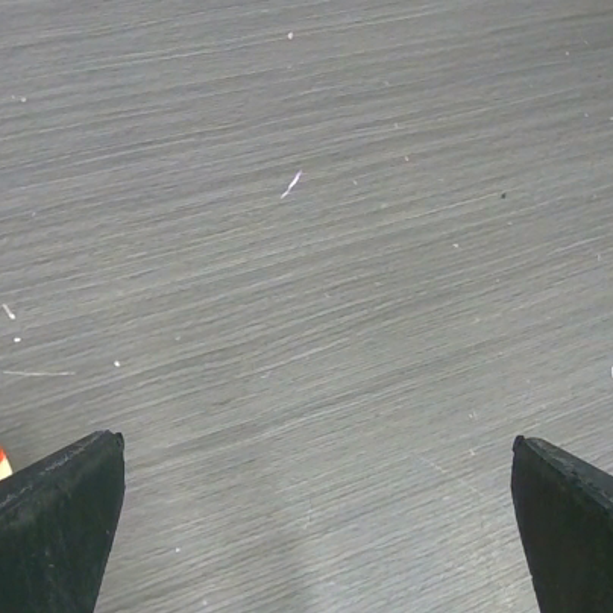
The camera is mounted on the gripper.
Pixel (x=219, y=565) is 0.000m above the table.
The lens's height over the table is 0.359m.
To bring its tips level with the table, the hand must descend 0.214m.
